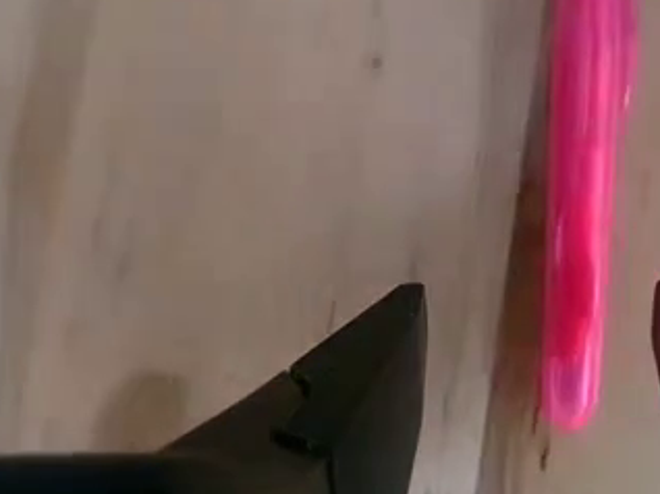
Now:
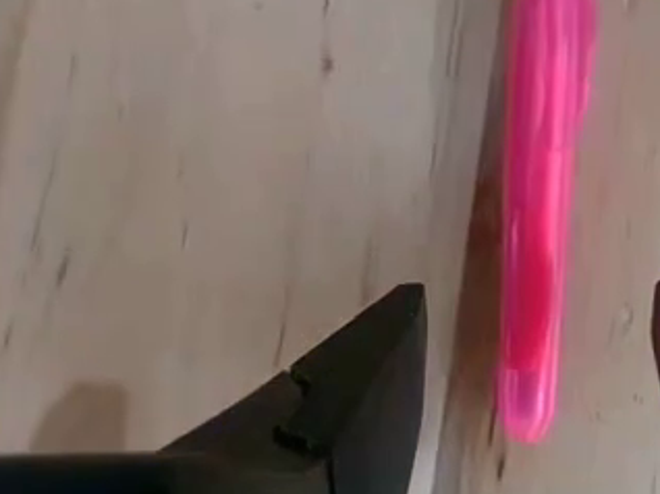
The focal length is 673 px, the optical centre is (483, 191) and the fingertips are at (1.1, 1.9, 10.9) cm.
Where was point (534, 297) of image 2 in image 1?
[577, 291]
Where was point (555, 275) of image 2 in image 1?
[597, 270]
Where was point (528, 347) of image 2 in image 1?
[572, 338]
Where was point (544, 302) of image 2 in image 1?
[587, 296]
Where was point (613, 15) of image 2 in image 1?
[655, 16]
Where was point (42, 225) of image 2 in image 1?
[102, 223]
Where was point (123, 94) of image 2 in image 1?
[176, 97]
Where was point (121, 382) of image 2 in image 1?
[178, 372]
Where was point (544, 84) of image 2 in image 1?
[588, 87]
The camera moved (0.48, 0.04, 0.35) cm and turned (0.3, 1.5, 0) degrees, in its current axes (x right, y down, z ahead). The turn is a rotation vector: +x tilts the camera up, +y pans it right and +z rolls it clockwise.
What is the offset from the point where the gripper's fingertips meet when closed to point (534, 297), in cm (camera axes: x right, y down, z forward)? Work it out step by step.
Match in image 1: (577, 291)
Lens distortion: small
Corrected for the turn = (577, 291) rotated by (-0.3, -1.5, 0) degrees = (559, 294)
Parallax in x = 559 - 534 = 25 px
Pixels from centre = 559 - 483 = 76 px
Depth = (focal length · move right - pixels from centre · move ahead) / parallax = (673 · 0.48 - 76 · 0.35) / 25 = (323.04 - 26.6) / 25 = 296.44 / 25 = 11.9 cm
Right of the camera = (x - centre x) · depth / focal length = (534 - 483) · 11.9 / 673 = 0.9 cm
Down from the camera = (y - centre y) · depth / focal length = (297 - 191) · 11.9 / 673 = 1.9 cm
From the fingertips = (right, down, depth) - fingertips = (0.9, 1.9, 11.9) - (1.1, 1.9, 10.9) = (-0.2, 0.0, 1.0) cm
Between the fingers? maybe
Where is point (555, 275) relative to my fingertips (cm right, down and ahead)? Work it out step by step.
Match in image 1: (597, 270)
Lens distortion: small
Corrected for the turn = (597, 270) rotated by (-0.3, -1.5, 0) degrees = (579, 273)
Parallax in x = 579 - 555 = 24 px
Pixels from centre = 579 - 483 = 96 px
Depth = (focal length · move right - pixels from centre · move ahead) / parallax = (673 · 0.48 - 96 · 0.35) / 24 = (323.04 - 33.6) / 24 = 289.44 / 24 = 12.1 cm
Right of the camera = (x - centre x) · depth / focal length = (555 - 483) · 12.1 / 673 = 1.3 cm
Down from the camera = (y - centre y) · depth / focal length = (275 - 191) · 12.1 / 673 = 1.5 cm
From the fingertips = (right, down, depth) - fingertips = (1.3, 1.5, 12.1) - (1.1, 1.9, 10.9) = (0.2, -0.4, 1.2) cm
Between the fingers? maybe
